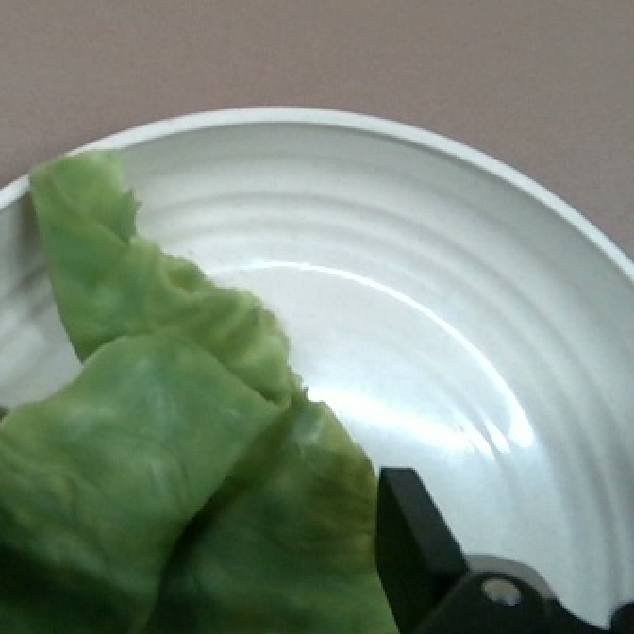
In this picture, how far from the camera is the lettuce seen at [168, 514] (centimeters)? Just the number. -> 13.2
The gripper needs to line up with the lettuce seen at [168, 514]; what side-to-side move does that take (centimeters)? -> 0.3 right
